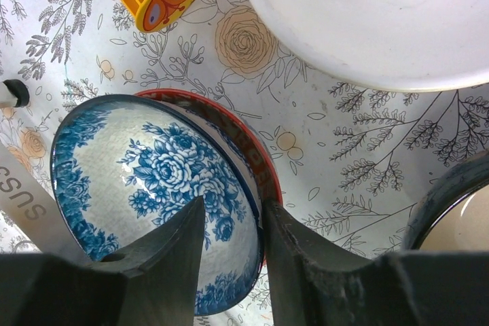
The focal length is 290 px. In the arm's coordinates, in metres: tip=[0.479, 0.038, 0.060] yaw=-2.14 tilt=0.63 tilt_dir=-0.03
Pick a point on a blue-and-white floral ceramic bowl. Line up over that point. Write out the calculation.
Blue-and-white floral ceramic bowl: pixel (147, 169)
Going straight down, the gripper lands at: (234, 200)
Error right in the image ≈ -0.054 m
Error up in the image ≈ 0.010 m
Image right, in the arm's axes = (cos(yaw), sin(yaw)) = (cos(-2.14), sin(-2.14)) = (-0.539, -0.842)
Image up, in the arm's axes = (-sin(yaw), cos(yaw)) = (0.842, -0.539)
Move = error right * image right + error up * image up = -0.054 * (-0.539, -0.842) + 0.010 * (0.842, -0.539) = (0.038, 0.040) m
New position = tip + move = (0.479, 0.038) + (0.038, 0.040) = (0.517, 0.078) m
Distance to move = sqrt(0.038^2 + 0.040^2) = 0.055 m
Lined up to begin with (within 0.02 m)? 0.055 >= 0.02, so no
